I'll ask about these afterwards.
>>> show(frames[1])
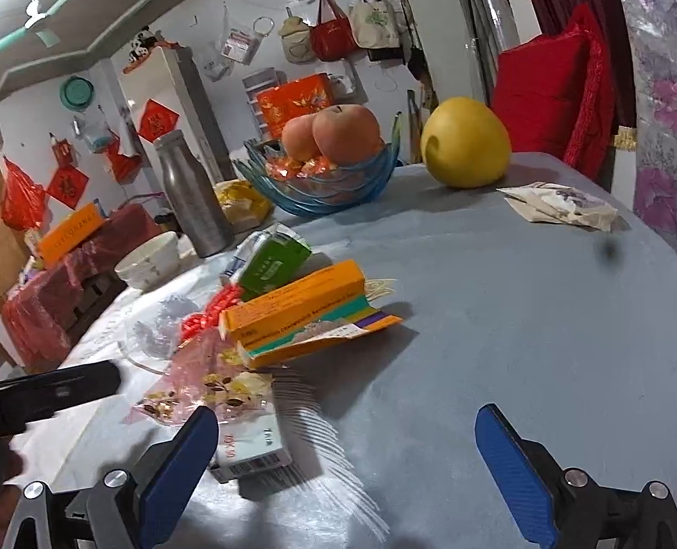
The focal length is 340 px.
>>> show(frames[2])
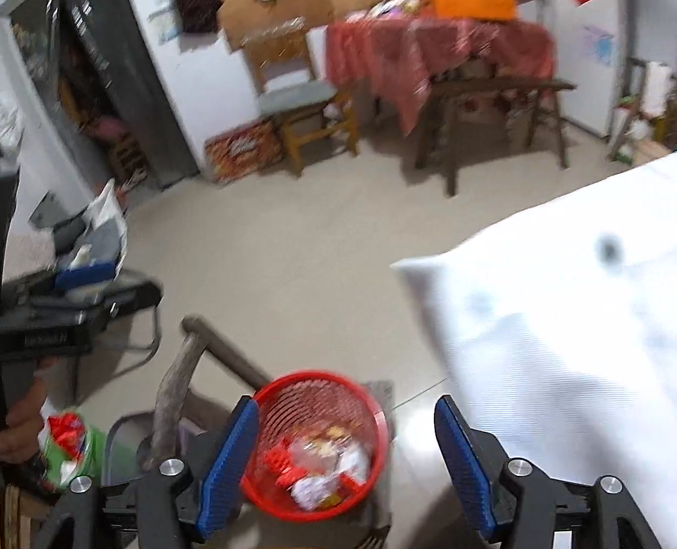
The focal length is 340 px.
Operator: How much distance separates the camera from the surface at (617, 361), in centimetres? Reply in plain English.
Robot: From the viewpoint of this photo, the surface at (617, 361) is 11.4 cm away.
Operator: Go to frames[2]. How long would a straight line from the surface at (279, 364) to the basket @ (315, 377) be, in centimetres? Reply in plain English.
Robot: Measured in 3D, the distance from the surface at (279, 364) to the basket @ (315, 377) is 55.6 cm.
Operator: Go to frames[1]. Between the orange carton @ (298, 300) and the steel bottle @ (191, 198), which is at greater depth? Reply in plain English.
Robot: Out of the orange carton @ (298, 300) and the steel bottle @ (191, 198), the one further from the camera is the steel bottle.
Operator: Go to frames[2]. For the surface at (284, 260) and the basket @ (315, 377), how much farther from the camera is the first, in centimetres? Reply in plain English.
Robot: The distance from the camera to the surface at (284, 260) minus the distance to the basket @ (315, 377) comes out to 84.0 cm.
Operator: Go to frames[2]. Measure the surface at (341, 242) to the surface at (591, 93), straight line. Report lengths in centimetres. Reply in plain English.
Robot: The surface at (341, 242) and the surface at (591, 93) are 210.8 cm apart.
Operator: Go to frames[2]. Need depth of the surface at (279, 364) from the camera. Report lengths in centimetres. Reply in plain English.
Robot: The camera sees the surface at (279, 364) at a depth of 96.8 cm.
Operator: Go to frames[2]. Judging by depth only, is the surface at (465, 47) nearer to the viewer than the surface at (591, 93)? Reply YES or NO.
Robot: YES.
